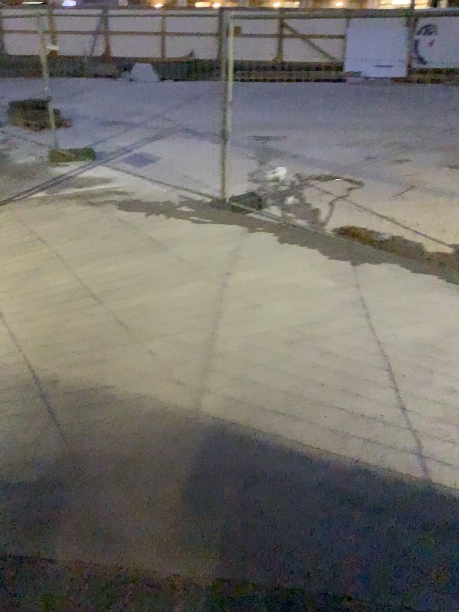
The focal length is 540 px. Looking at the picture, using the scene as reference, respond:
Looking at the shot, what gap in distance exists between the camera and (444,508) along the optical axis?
1.88 metres

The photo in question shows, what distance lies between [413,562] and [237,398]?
3.43ft

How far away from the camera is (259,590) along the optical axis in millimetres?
1585

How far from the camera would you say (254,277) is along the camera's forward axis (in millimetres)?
3944

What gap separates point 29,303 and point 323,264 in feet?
7.09

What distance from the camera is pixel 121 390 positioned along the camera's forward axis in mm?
2565

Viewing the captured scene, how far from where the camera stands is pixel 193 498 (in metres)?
1.92

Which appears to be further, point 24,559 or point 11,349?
point 11,349

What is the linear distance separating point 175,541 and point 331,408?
3.24ft

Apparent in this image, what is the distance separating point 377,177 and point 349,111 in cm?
59

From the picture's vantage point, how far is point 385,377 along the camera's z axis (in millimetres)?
2680

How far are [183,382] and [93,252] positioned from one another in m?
2.23

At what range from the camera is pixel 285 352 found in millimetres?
2916

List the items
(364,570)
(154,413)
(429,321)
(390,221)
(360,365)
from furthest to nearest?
(390,221), (429,321), (360,365), (154,413), (364,570)

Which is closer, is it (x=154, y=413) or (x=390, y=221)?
(x=154, y=413)

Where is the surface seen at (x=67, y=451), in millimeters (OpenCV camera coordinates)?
(-635, 573, 2137)

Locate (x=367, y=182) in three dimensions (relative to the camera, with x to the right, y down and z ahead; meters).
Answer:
(1.14, -1.02, 4.50)

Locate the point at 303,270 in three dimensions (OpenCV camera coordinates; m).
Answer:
(0.56, -0.27, 4.08)

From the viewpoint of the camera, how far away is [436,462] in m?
2.10

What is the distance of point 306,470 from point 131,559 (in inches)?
28.5

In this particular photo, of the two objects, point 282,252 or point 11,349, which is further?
point 282,252

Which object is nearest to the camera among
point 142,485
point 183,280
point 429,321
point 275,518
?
point 275,518

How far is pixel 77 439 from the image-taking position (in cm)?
222
